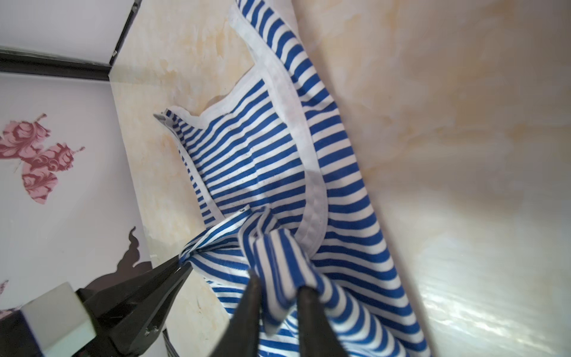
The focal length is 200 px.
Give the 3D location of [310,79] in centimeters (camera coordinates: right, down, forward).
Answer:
(1.9, -5.1, 12.0)

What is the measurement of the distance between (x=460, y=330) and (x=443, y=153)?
8.3cm

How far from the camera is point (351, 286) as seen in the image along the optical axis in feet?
0.412

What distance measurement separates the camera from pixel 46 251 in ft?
1.534

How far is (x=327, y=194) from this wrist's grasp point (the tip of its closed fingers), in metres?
0.057

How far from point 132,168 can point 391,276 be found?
58.3 cm

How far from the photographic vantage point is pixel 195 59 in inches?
8.39

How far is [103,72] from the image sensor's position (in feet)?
1.674

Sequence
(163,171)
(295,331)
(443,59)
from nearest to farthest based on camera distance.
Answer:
(443,59)
(295,331)
(163,171)

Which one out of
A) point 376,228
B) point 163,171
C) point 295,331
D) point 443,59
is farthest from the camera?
point 163,171

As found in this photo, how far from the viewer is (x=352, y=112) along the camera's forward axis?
11.4 centimetres

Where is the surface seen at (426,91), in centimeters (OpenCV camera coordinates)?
(6.7, -3.4, 9.0)

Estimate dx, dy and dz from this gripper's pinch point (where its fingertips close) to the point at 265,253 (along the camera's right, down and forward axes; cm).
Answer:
(-0.5, -1.4, 0.0)

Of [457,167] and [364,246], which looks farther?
[364,246]

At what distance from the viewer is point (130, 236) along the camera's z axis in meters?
0.578

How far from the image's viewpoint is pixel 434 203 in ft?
0.316

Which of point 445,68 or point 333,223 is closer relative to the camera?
point 445,68

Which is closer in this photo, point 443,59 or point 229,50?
point 443,59

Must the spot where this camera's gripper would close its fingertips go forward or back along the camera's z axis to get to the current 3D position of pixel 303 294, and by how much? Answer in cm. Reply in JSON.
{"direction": "back", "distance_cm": 1.7}

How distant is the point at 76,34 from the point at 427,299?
644mm

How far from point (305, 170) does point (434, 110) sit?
7.3 centimetres

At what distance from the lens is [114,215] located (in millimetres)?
552

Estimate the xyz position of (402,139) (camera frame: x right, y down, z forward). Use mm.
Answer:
(62, -14, 100)

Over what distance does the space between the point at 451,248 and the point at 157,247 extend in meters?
0.553

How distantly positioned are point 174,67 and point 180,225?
230 mm

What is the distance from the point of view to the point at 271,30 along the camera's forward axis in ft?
0.422

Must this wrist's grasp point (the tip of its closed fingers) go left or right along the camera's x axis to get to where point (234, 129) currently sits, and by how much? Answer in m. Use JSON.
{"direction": "left", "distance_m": 0.040}
